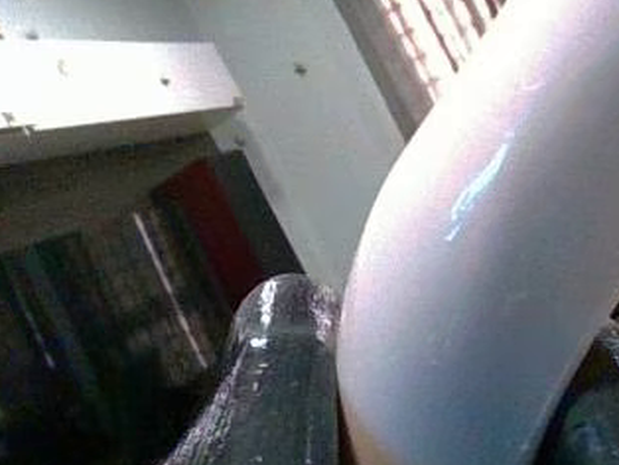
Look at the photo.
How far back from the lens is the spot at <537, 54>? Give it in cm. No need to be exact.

6 cm

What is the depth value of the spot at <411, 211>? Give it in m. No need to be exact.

0.07 m

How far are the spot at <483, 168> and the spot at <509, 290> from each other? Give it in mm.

10 mm

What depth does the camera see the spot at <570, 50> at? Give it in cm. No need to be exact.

6 cm

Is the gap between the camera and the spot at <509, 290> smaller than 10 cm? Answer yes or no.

yes

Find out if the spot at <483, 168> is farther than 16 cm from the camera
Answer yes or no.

no

